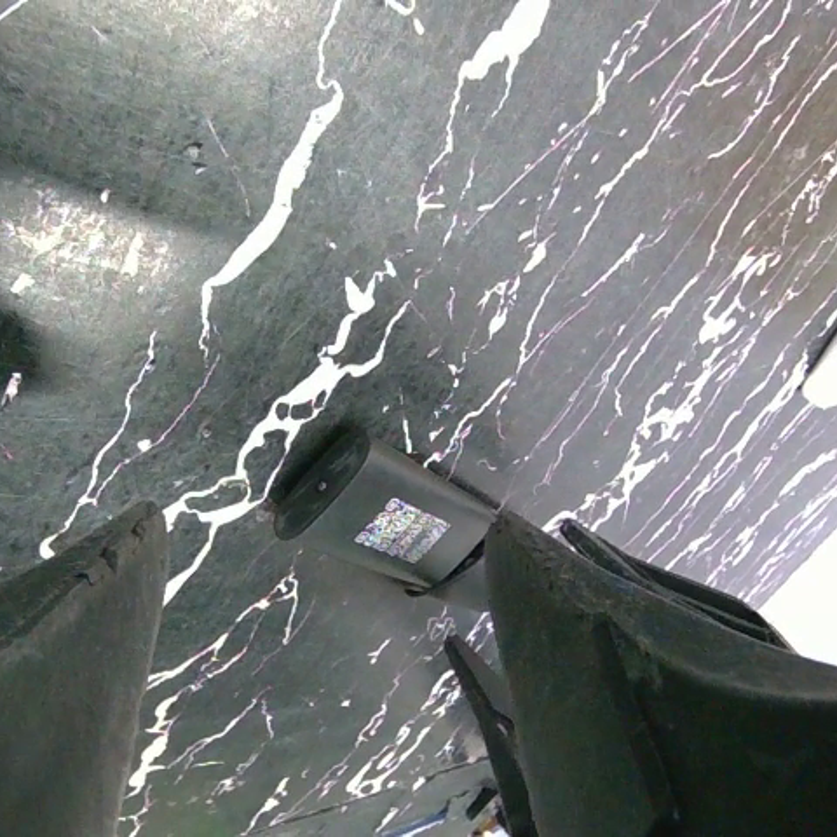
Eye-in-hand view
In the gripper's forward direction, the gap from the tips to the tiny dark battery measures 4.2 centimeters.
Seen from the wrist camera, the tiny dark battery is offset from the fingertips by 1.3 centimeters to the right.
